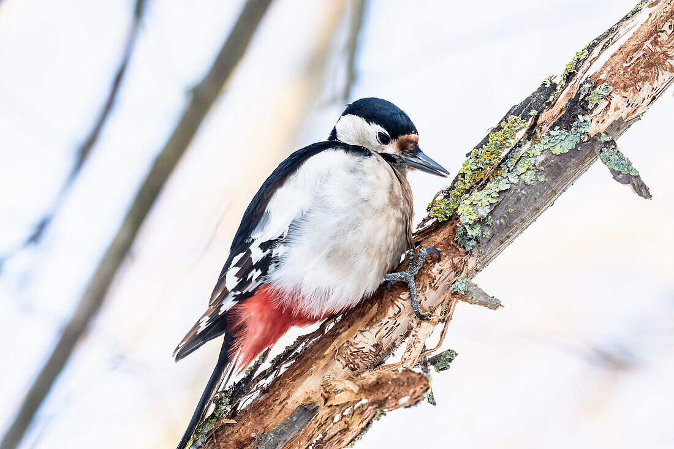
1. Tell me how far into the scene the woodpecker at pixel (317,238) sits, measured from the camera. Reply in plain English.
Its depth is about 32.5 cm.
